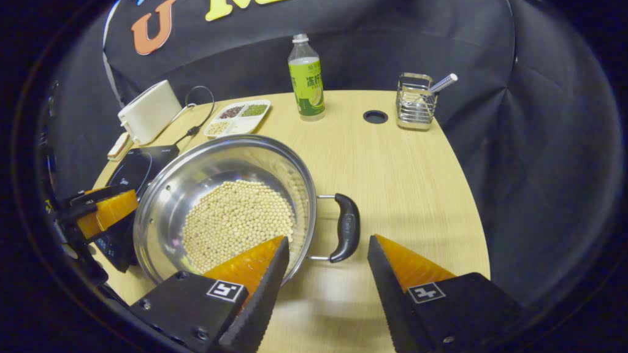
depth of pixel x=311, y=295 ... 0.195 m
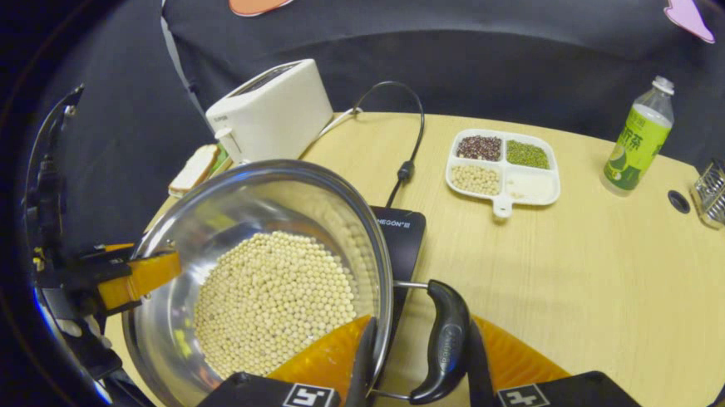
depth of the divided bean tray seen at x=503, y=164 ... 0.330 m
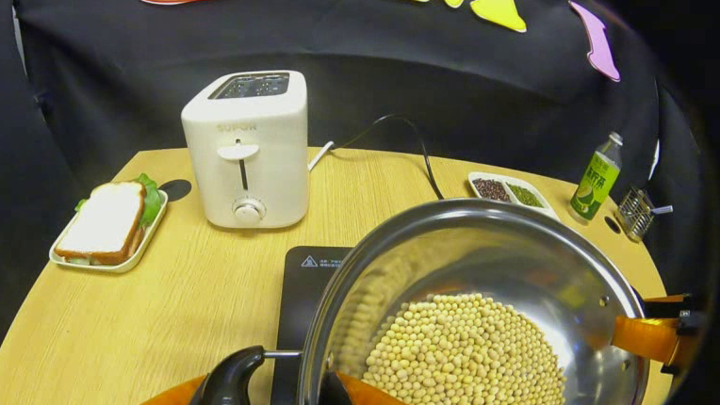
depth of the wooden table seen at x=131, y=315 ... 0.194 m
